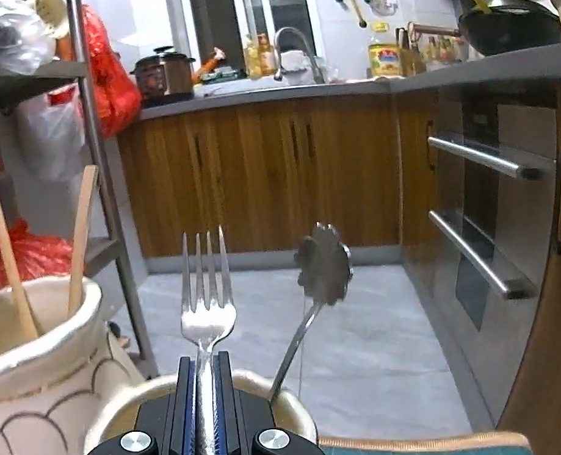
I'd like to know the distance between the spot at (495, 323) and the spot at (337, 196). In centimetres, please. -> 97.2
Give me the depth of the spot at (491, 260). In centimetres, please. -> 71.1
How far back from the lens is the spot at (123, 339)? In centimetres, please. -> 84.9
